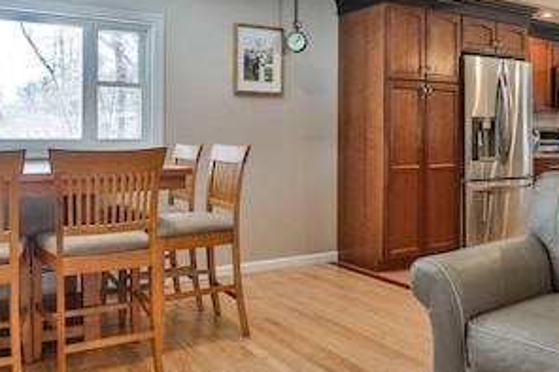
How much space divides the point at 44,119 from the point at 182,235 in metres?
1.51

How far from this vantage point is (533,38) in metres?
5.67

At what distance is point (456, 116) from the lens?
4646 mm

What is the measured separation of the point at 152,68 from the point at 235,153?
1.22m

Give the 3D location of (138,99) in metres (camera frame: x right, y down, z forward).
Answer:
(-1.02, -0.64, 3.99)

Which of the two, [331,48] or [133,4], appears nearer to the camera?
[133,4]

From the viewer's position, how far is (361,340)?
2.98 metres

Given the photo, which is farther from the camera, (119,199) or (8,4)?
(8,4)

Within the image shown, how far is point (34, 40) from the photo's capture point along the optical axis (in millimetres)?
3639

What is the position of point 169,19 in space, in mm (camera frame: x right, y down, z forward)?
(-808, -1220, 3982)

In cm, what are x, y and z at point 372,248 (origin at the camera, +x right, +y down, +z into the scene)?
(74, 48, 440)

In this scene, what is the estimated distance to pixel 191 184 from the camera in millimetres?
3362

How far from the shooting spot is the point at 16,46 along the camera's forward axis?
141 inches

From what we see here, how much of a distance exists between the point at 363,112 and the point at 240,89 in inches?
39.5

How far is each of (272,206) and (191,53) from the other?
1363 mm

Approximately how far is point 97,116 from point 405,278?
2.54 meters

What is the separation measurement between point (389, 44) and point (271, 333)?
2.38 m

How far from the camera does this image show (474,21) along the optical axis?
471 cm

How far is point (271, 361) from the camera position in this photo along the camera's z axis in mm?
2727

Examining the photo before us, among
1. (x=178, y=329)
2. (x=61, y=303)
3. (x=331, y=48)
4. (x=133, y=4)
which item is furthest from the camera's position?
(x=331, y=48)

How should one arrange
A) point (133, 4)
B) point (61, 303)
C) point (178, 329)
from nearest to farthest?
point (61, 303) → point (178, 329) → point (133, 4)

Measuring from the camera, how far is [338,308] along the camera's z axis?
3532 mm
